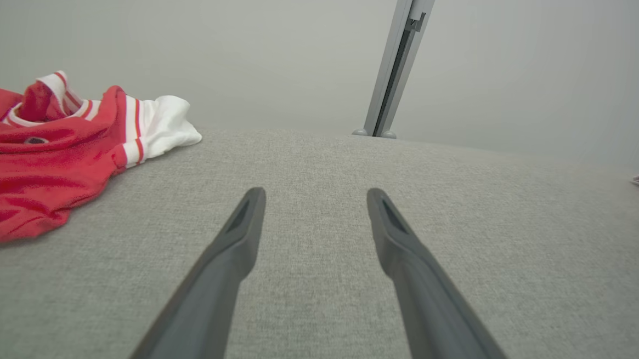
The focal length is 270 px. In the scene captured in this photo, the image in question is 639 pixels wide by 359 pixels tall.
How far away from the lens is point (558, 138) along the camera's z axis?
2.328 ft

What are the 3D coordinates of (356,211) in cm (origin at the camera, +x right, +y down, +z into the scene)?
(3.0, 2.5, 21.4)

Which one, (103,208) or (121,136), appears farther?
(121,136)

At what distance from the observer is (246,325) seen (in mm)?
136

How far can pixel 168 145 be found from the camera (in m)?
0.24

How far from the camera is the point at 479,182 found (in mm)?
279

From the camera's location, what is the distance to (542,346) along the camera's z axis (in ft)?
0.47

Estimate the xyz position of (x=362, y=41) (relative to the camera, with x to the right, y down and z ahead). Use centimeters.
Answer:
(8.9, -28.1, 53.9)

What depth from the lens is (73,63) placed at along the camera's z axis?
525mm

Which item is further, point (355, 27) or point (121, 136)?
point (355, 27)

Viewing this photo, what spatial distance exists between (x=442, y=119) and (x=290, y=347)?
0.66 metres

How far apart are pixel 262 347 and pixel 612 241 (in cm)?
31.1

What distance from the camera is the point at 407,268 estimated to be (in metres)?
0.07

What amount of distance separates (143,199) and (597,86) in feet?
3.16

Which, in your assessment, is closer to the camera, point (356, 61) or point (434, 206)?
point (434, 206)

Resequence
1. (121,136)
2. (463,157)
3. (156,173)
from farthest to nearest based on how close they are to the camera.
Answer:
(463,157)
(121,136)
(156,173)

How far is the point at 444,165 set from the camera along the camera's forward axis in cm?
30.1

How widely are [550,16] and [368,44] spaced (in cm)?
39.4

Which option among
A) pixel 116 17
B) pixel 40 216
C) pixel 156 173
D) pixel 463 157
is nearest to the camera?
pixel 40 216

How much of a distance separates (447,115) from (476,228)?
1.701 feet

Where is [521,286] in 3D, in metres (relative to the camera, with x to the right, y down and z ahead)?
(0.137, 0.073, 0.175)

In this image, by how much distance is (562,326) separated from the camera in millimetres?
155

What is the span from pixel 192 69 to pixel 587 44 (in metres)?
0.88
